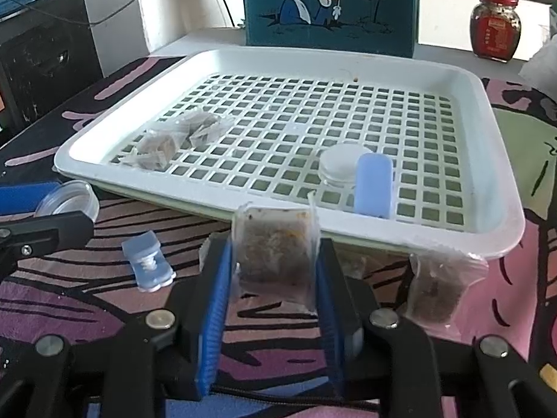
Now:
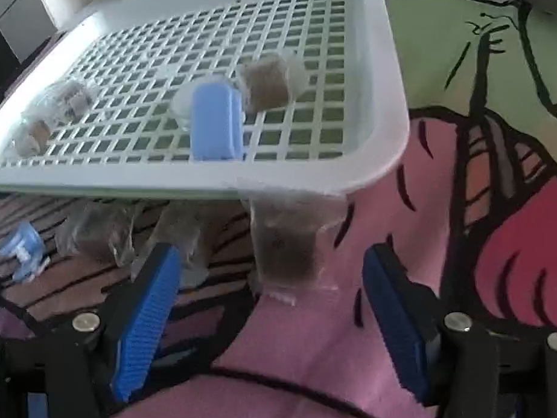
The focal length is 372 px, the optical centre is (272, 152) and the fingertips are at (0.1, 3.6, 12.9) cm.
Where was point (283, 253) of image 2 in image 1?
[434, 300]
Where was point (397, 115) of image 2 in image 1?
[516, 209]
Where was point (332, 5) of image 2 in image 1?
[441, 106]
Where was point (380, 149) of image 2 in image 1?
[508, 232]
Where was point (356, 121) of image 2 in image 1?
[473, 210]
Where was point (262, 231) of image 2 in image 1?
[424, 280]
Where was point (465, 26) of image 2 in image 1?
[543, 146]
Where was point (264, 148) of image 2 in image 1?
[402, 217]
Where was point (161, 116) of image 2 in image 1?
[299, 169]
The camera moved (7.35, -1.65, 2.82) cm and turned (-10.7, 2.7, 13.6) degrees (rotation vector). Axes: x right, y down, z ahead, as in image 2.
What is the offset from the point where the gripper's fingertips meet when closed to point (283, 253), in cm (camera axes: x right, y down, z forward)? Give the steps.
In image 1: (434, 300)
Lens distortion: too large to triangulate
Depth by eye ≈ 13.3 cm
Right of the camera = (x - centre x) × depth / focal length = (283 - 272) × 13.3 / 372 = 0.4 cm
Down from the camera = (y - centre y) × depth / focal length = (253 - 152) × 13.3 / 372 = 3.6 cm
Offset = (right, down, depth) - fingertips = (0.4, 3.6, 13.3) - (0.1, 3.6, 12.9) = (0.3, 0.0, 0.4) cm
If I closed now, would that point be between the fingertips? yes
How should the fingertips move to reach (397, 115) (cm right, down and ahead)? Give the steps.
In image 1: (516, 209)
Lens distortion: too large to triangulate
Depth by eye ≈ 14.6 cm
Right of the camera ≈ 5.1 cm
Down from the camera ≈ -1.5 cm
Offset = (right, down, depth) - fingertips = (5.1, -1.5, 14.6) - (0.1, 3.6, 12.9) = (5.0, -5.1, 1.7) cm
If I closed now, would that point be between the fingertips? no
